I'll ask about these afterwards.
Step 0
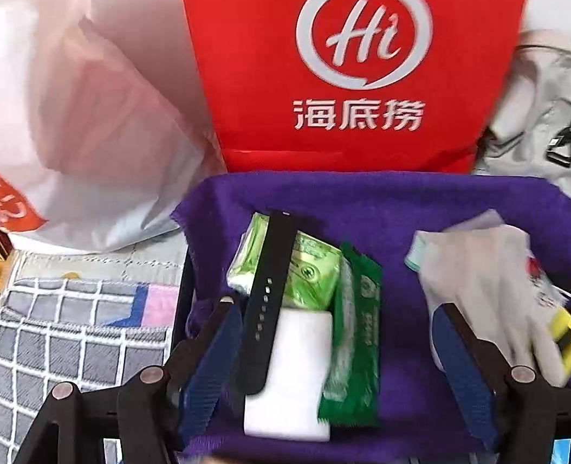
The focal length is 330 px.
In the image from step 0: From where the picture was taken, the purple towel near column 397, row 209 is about 27.4 cm away.
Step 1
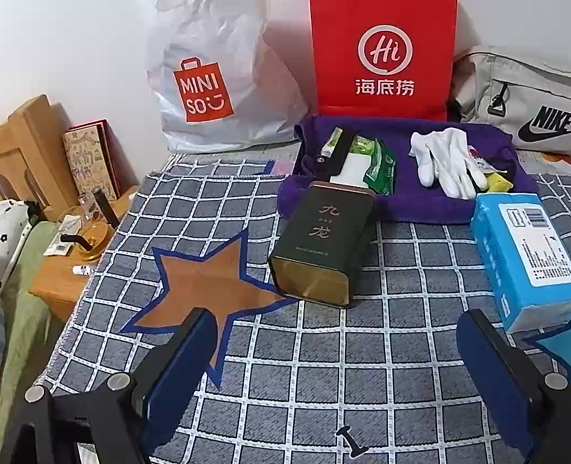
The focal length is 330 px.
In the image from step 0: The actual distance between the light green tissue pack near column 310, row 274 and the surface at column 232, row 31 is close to 17.2 cm.
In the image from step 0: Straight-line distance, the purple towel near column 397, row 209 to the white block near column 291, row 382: 17.0 cm.
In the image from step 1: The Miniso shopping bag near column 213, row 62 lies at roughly 41.9 cm from the camera.
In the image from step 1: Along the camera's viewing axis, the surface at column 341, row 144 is 46.6 cm out.
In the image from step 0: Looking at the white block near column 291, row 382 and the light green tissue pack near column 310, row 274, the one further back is the light green tissue pack.
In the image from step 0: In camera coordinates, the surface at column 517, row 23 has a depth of 15.1 cm.
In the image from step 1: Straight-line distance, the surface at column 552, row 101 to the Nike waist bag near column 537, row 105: 3.7 cm.
